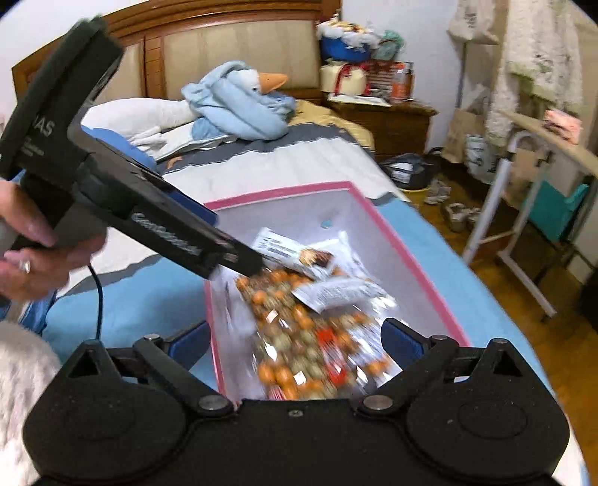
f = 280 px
**Compute the depth of point x=92, y=112 in camera coordinates.**
roughly 67.8cm

**Find the depth of point x=477, y=451.**
roughly 3.2cm

**Tell me how far into the scene point x=130, y=196 sits, measured from the camera.**
roughly 10.2cm

**Where along the depth axis is point x=452, y=88, counting from the camera?**
roughly 123.2cm

**What is the depth value of point x=187, y=240?**
roughly 12.1cm

**Say the depth of point x=210, y=125.**
roughly 74.9cm

